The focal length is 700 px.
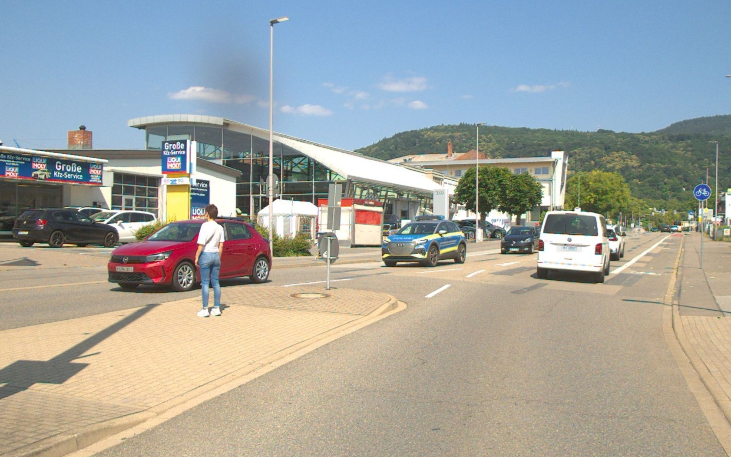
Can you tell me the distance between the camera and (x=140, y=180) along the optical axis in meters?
46.9

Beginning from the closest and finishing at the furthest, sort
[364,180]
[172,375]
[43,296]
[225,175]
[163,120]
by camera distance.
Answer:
[172,375], [43,296], [225,175], [364,180], [163,120]

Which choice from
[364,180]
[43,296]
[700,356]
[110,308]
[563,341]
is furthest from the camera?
[364,180]

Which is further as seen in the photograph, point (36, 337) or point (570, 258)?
point (570, 258)

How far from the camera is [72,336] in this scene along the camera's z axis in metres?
9.03

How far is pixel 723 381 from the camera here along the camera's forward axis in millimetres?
7249

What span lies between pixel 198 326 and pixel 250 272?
597cm

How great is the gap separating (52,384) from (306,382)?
240cm

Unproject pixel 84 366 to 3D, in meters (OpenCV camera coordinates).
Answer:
(-2.98, 1.39, 7.42)

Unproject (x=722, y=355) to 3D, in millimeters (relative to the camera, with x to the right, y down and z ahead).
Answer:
(4417, 1491, 8670)

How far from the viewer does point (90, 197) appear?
122ft

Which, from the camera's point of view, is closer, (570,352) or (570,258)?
(570,352)

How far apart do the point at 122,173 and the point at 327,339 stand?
33.1 meters

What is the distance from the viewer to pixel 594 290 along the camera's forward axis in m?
17.4

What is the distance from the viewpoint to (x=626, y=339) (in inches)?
391

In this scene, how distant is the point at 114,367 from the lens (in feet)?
24.1

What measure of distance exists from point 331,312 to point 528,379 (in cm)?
488

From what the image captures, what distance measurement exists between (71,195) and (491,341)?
1250 inches

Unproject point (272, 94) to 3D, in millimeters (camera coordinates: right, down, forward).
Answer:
(-3760, -5172, 28299)

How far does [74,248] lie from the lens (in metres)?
26.7

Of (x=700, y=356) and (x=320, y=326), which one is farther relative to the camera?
(x=320, y=326)

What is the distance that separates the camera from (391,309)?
12.1 metres

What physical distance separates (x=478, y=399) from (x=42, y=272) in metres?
14.2
